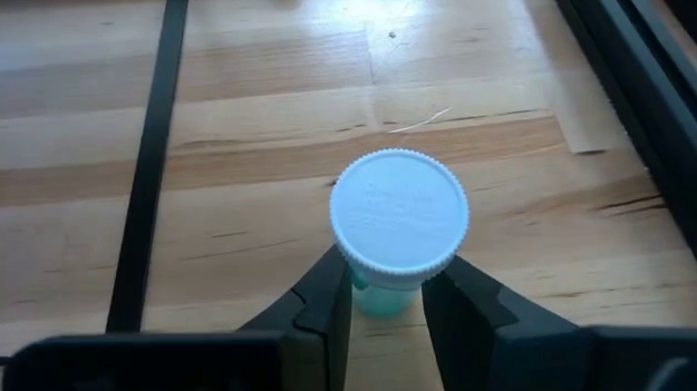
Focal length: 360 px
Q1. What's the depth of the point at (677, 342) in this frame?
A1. about 0.035 m

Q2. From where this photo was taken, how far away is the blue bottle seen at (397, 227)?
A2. about 0.064 m

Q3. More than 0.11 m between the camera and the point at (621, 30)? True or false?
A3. true

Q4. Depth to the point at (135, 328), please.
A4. about 0.121 m

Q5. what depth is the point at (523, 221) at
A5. about 0.134 m

